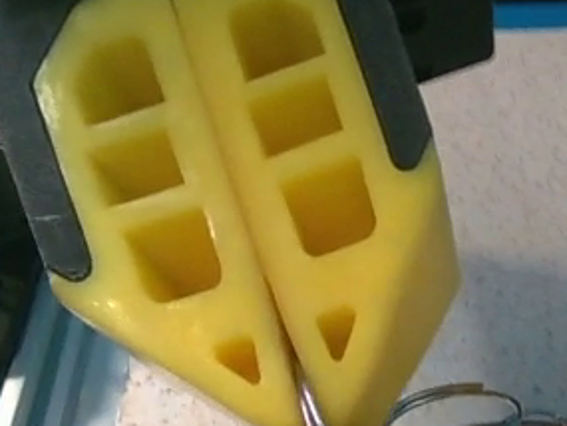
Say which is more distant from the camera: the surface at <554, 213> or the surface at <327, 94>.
The surface at <554, 213>.

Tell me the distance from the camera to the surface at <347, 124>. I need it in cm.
9.9 cm.

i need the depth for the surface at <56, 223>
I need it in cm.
10.4 cm.

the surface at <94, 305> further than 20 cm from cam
No.

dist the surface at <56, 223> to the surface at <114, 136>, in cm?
1.3 cm.

